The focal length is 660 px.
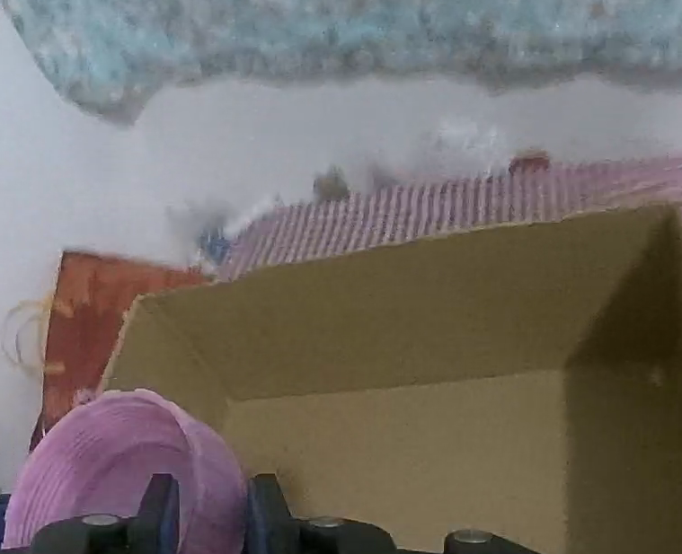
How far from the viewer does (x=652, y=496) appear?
0.294 m

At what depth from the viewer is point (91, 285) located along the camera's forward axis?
0.903m

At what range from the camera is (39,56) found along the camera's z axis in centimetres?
95.3

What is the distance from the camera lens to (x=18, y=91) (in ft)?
3.029

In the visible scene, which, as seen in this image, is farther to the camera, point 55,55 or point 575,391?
point 55,55

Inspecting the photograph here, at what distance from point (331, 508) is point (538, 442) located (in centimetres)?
12.0

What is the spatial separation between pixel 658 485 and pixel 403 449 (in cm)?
14.5

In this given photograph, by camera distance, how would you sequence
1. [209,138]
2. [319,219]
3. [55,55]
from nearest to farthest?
[319,219], [55,55], [209,138]

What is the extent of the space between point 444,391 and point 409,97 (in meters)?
0.684

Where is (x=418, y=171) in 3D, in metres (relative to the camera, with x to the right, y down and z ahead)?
(0.127, -0.169, 1.064)

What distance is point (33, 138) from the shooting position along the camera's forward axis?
3.090ft

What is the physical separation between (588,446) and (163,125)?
967 mm

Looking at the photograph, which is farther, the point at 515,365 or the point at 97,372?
the point at 97,372

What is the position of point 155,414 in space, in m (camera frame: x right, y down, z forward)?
(-0.043, 0.032, 0.150)

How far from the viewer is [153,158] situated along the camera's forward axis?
117.4 centimetres

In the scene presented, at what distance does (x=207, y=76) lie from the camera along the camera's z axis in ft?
3.354

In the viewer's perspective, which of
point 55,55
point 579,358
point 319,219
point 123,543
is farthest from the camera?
point 55,55

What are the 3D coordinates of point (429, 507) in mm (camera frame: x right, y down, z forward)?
(50, 120, 337)

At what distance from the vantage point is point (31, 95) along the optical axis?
0.946 m

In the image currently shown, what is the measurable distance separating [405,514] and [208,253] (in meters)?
0.822

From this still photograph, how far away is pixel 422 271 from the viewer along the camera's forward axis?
0.322 metres

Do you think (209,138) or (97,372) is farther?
(209,138)

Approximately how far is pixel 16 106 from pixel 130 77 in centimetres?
19.3
